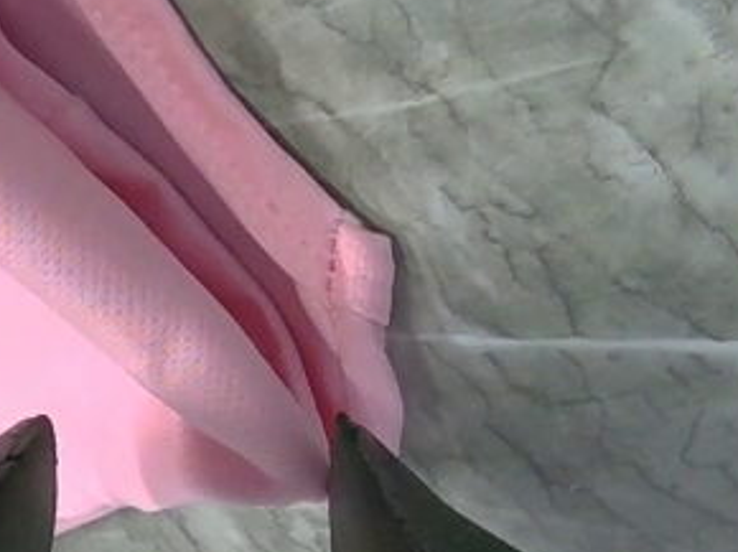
### Compare the depth of the spot at (227, 301) and the spot at (736, 1); which is closer to the camera?
The spot at (736, 1) is nearer the lens.

### Is the spot at (454, 538) in excess of 21 centimeters from the lens? (yes/no)
no

### Okay, the spot at (492, 510) versus the spot at (245, 395): which one's closer to the camera?
The spot at (245, 395) is closest.

### How far apart, point to point, are the spot at (245, 395) and the spot at (525, 443)?
Best guess: 5.0 centimeters.

### Tell me the distance from the camera to the spot at (525, 443).
The depth is 17.0 centimeters.

